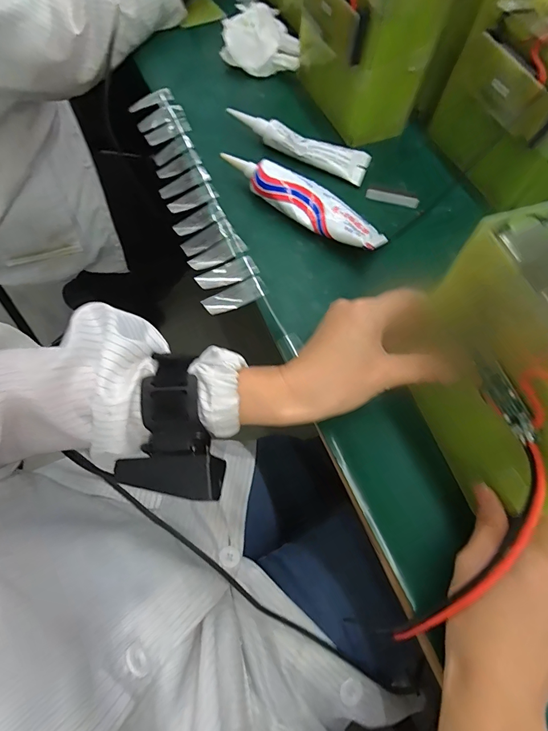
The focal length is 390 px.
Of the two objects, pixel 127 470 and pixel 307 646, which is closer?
pixel 127 470

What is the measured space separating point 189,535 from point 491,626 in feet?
0.876

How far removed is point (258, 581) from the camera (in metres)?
0.363

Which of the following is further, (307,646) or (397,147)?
(397,147)

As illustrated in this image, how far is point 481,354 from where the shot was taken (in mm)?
218

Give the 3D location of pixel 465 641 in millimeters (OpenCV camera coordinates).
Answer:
(103, 149, 210)

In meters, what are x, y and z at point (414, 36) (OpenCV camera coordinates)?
(0.127, -0.297, 0.353)

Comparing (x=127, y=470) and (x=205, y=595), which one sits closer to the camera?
(x=127, y=470)

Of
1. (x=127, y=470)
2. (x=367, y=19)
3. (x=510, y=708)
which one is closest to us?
(x=510, y=708)

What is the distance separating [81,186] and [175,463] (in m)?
0.614

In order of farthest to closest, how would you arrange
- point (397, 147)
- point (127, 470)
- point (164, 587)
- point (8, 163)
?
point (8, 163) → point (397, 147) → point (164, 587) → point (127, 470)

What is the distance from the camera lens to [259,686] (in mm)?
316

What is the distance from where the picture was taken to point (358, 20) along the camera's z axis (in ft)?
1.130

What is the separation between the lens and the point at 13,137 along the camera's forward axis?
23.77 inches

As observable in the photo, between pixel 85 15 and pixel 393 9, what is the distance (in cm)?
33.2

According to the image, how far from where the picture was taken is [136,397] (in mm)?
248

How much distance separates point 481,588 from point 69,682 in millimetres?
208

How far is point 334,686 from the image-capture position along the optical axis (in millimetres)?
312

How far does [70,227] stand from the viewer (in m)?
0.694

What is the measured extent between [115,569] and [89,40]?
1.775ft

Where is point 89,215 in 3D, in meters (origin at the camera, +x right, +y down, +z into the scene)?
(-0.324, -0.264, 0.685)

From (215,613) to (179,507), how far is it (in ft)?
0.359

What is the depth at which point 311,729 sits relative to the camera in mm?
310
